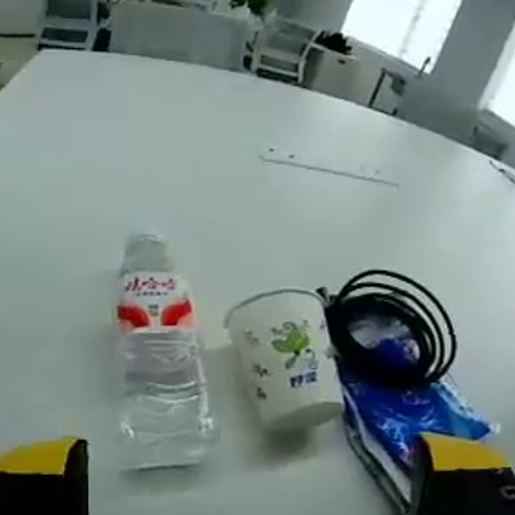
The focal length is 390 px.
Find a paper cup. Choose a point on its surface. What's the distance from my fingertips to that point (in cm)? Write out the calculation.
Where the fingertips would meet: at (243, 424), depth ≈ 12.4 cm
Paper cup: at (278, 330), depth ≈ 23.8 cm
Ahead = object depth - fingertip depth = 23.8 - 12.4 = 11.4 cm
Right of the fingertips ≈ 1.9 cm
Down from the fingertips ≈ -1.6 cm
Total distance = sqrt(ahead^2 + right^2 + down^2) = sqrt(11.4^2 + 1.9^2 + (-1.6)^2) = 11.7 cm
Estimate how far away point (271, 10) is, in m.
2.859
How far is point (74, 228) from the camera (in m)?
0.333
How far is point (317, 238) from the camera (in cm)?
44.6
